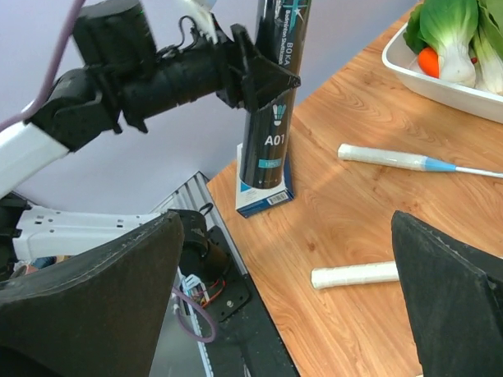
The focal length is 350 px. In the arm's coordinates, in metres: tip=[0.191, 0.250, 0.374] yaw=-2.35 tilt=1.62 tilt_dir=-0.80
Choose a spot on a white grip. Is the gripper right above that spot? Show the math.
White grip: at (369, 273)
Where the gripper would land: below the picture
Gap right in the picture ~ -0.050 m
Gap up in the picture ~ 0.143 m
Picture right, in the arm's axes = (cos(yaw), sin(yaw)) = (cos(-2.35), sin(-2.35)) = (-0.703, -0.711)
Picture up, in the arm's axes = (-sin(yaw), cos(yaw)) = (0.711, -0.703)
Move = gap right * picture right + gap up * picture up = -0.050 * (-0.703, -0.711) + 0.143 * (0.711, -0.703) = (0.137, -0.065) m
Target = tip + move = (0.191, 0.250) + (0.137, -0.065) = (0.328, 0.185) m
Length of the move = sqrt(0.137**2 + (-0.065)**2) = 0.152 m
Lined up (within 0.02 m)? 0.152 >= 0.02, so no
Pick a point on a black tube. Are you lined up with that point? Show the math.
Black tube: at (272, 35)
Where the gripper would land: below the picture
Gap right in the picture ~ -0.044 m
Gap up in the picture ~ 0.318 m
Picture right, in the arm's axes = (cos(yaw), sin(yaw)) = (cos(-2.35), sin(-2.35)) = (-0.703, -0.711)
Picture up, in the arm's axes = (-sin(yaw), cos(yaw)) = (0.711, -0.703)
Move = gap right * picture right + gap up * picture up = -0.044 * (-0.703, -0.711) + 0.318 * (0.711, -0.703) = (0.257, -0.192) m
Target = tip + move = (0.191, 0.250) + (0.257, -0.192) = (0.448, 0.058) m
Length of the move = sqrt(0.257**2 + (-0.192)**2) = 0.321 m
Lined up (within 0.02 m)? 0.321 >= 0.02, so no
